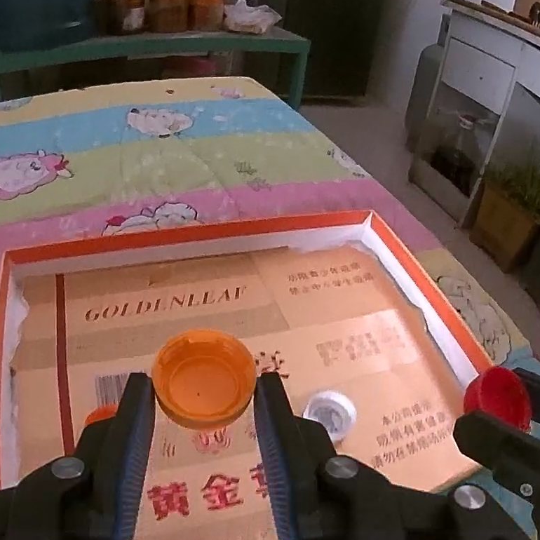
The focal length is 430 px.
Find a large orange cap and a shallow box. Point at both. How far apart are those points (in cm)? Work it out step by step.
Large orange cap: pixel (203, 381), depth: about 12.6 cm
Shallow box: pixel (421, 275), depth: about 29.8 cm
Gap in the image plane: about 16.6 cm
Depth gap = 29.8 - 12.6 = 17.2 cm
Distance = sqrt(gap in the image plane^2 + depth gap^2) = sqrt(16.6^2 + 17.2^2) = 23.9 cm
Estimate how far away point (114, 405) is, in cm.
23.6
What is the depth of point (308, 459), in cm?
8.4
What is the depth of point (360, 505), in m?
0.07
